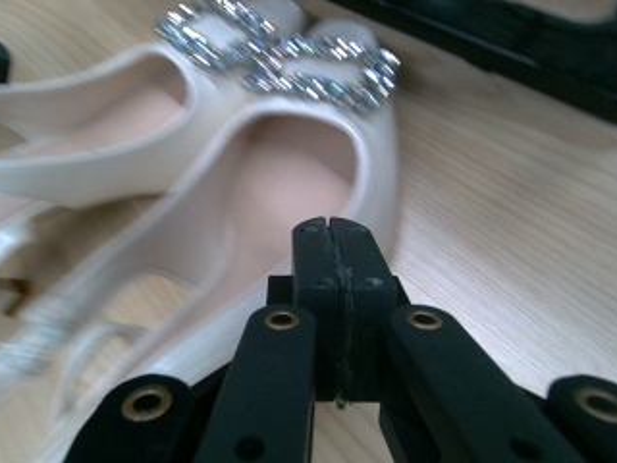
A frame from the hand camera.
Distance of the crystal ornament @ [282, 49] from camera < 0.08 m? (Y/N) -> N
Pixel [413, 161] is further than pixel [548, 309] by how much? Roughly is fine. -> Relative to the camera, pixel [413, 161] is deeper than pixel [548, 309] by 0.03 m.
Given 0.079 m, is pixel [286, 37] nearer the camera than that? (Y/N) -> N
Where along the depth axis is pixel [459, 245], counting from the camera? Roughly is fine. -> The photo places pixel [459, 245] at a depth of 0.17 m.
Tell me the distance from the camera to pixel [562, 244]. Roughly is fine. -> The distance between the lens and pixel [562, 244] is 0.16 m.
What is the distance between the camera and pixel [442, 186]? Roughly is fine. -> The distance between the camera and pixel [442, 186] comes out to 0.18 m.
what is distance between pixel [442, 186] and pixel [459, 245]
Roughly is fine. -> The distance from pixel [442, 186] to pixel [459, 245] is 0.03 m.
